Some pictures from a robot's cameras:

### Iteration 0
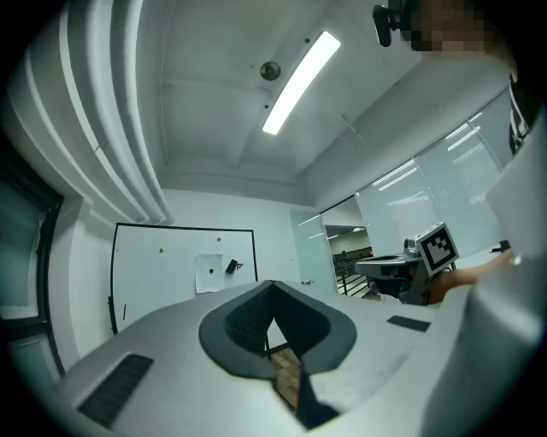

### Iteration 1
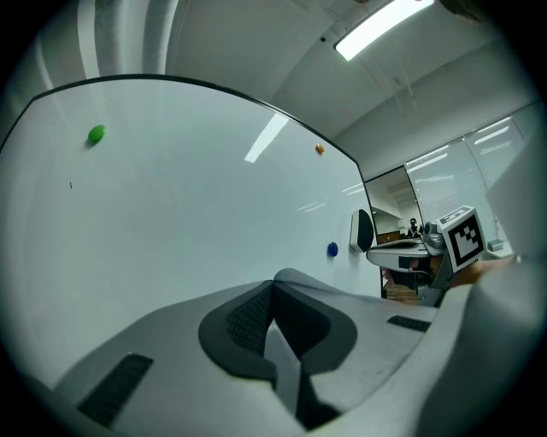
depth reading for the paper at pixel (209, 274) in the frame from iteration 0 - 0.90 m
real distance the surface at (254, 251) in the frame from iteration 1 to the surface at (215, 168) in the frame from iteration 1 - 0.12 m
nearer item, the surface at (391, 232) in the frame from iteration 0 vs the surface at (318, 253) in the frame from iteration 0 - the surface at (391, 232) in the frame from iteration 0
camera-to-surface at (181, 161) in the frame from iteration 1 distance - 0.14 m
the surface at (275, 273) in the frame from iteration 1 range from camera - 0.17 m
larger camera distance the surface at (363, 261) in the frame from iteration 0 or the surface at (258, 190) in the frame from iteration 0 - the surface at (258, 190) in the frame from iteration 0
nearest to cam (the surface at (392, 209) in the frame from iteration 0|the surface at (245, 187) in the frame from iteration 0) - the surface at (392, 209) in the frame from iteration 0
